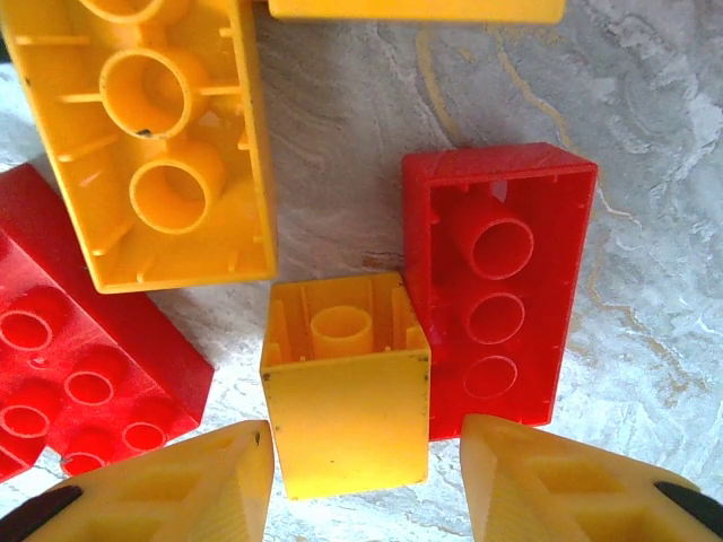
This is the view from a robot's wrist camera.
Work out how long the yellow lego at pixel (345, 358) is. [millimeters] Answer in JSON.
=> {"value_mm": 49}
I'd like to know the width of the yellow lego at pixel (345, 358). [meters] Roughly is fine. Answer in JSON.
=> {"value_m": 0.03}
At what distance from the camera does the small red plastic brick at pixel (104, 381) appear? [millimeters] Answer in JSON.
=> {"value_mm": 89}
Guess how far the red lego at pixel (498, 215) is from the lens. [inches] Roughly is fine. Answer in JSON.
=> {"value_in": 3}
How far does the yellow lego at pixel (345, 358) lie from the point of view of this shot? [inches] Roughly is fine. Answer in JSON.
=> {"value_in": 3}
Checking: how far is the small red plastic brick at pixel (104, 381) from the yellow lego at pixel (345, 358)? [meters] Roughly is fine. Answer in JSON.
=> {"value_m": 0.05}
